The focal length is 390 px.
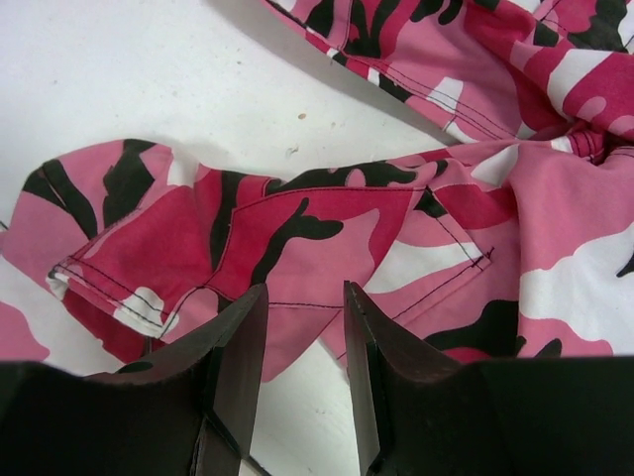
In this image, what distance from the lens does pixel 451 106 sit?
26.1cm

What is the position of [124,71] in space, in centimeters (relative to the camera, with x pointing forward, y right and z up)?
(31.8, -15.9, 13.8)

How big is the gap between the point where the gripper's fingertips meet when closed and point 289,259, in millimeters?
61

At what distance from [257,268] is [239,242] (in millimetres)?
27

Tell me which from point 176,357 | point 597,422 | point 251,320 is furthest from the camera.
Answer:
point 251,320

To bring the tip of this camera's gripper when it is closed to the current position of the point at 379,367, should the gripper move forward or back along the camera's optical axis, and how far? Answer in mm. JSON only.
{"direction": "back", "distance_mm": 75}

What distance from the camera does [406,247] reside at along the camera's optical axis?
23.2 centimetres

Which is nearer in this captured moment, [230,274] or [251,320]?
[251,320]

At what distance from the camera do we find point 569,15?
0.23 m

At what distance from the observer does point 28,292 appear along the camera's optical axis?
0.841 feet

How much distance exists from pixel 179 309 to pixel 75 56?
0.27 meters

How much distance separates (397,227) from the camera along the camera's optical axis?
21.2cm

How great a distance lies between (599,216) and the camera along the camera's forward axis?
0.20m

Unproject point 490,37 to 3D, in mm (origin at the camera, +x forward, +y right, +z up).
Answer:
(242, 107, 127)

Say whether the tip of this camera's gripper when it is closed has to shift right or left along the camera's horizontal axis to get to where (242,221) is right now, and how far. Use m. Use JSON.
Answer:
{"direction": "left", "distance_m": 0.042}

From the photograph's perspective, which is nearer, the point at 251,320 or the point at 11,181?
the point at 251,320

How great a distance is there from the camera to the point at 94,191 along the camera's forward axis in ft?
0.90

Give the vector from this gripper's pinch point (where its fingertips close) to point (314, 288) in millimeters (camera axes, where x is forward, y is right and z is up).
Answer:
(50, 3, -5)

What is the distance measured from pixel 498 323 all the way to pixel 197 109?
25.9 centimetres

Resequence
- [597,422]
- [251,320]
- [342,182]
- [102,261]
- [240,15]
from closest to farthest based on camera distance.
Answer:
[597,422] → [251,320] → [102,261] → [342,182] → [240,15]

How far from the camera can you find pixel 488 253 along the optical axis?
226 mm

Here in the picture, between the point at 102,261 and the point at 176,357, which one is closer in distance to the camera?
the point at 176,357

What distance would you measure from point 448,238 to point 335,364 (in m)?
0.11

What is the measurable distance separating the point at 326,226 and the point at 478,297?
10.0cm

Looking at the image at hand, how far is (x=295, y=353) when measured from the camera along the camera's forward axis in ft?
0.65

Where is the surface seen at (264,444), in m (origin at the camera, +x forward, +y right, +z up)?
(0.252, -0.035, -0.132)

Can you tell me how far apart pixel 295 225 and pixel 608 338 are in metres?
0.17
